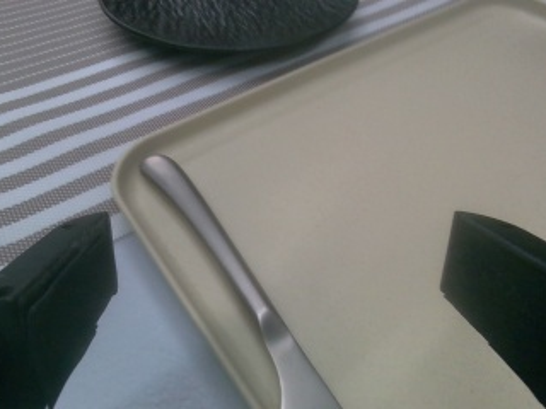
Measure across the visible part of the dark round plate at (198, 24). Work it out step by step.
Actual span ≈ 15.5 cm
Opposite edges: (120, 25), (338, 25)
Span in pixels = 338 - 120 = 218 px
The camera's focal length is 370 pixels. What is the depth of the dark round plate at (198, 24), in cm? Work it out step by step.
Depth = focal length × actual span / span in pixels = 370 × 15.5 / 218 = 26.3 cm
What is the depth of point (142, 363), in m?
0.144
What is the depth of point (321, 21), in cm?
27.9
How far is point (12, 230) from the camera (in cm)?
17.7
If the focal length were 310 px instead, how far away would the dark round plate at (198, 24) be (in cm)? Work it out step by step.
Depth = focal length × actual span / span in pixels = 310 × 15.5 / 218 = 22.0 cm
